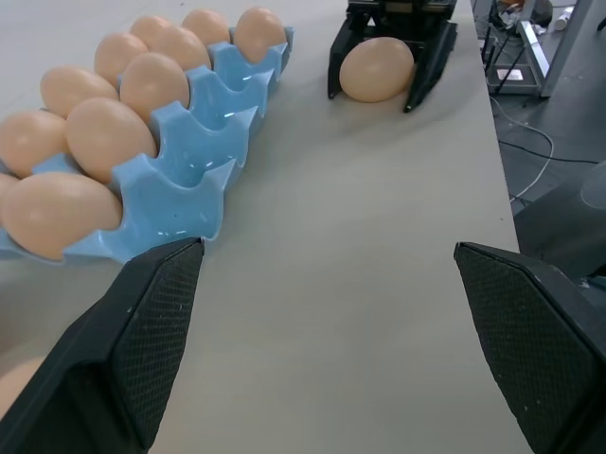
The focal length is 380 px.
Prompt: I need to know: is the spot at (x=567, y=305) over 0.05m from the camera? Return a boolean.
Response: True

Prompt: Taking depth into account, what's the distance between the spot at (x=186, y=134) and the spot at (x=567, y=305)? Round it. Reply in plain English.
Response: Somewhere around 0.18m.

Prompt: Please determine whether the spot at (x=104, y=410) is closer to the camera than the spot at (x=371, y=16). Return a boolean.
Response: True

Prompt: depth of the spot at (x=495, y=218)
Round it. Reply in plain English.
Response: It's about 0.18m away.

Prompt: Tell which is farther away: the spot at (x=186, y=134) or the spot at (x=49, y=231). Reply in plain English.
Response: The spot at (x=186, y=134), by depth.

